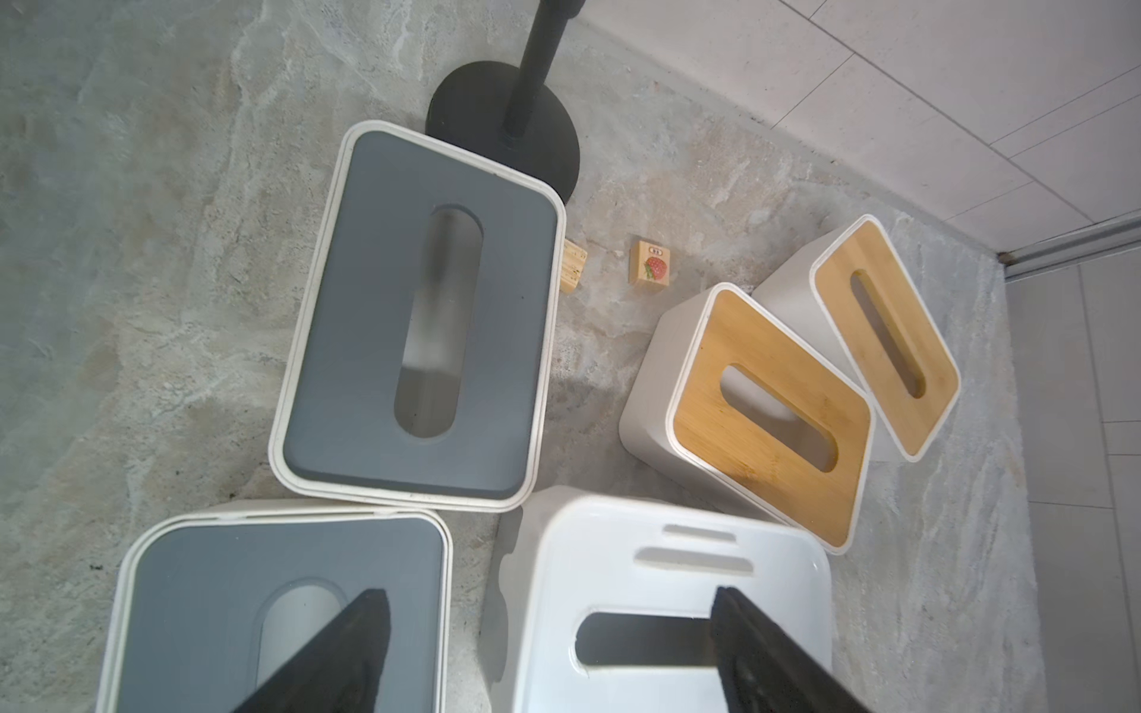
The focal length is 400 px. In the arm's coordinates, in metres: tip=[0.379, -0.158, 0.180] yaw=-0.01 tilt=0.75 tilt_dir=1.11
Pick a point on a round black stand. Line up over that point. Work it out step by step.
Round black stand: pixel (497, 114)
Where the gripper would land: (451, 513)
Error right in the image ≈ 0.014 m
Error up in the image ≈ 0.252 m
Image right, in the arm's axes = (cos(yaw), sin(yaw)) = (cos(-0.01), sin(-0.01)) = (1.000, -0.010)
Image up, in the arm's axes = (-sin(yaw), cos(yaw)) = (0.010, 1.000)
Move = error right * image right + error up * image up = 0.014 * (1.000, -0.010) + 0.252 * (0.010, 1.000) = (0.017, 0.252) m
Target = tip + move = (0.379, -0.158) + (0.017, 0.252) = (0.396, 0.094) m
Distance to move = sqrt(0.017^2 + 0.252^2) = 0.253 m
Lined up already (within 0.02 m)? 0.253 >= 0.02, so no
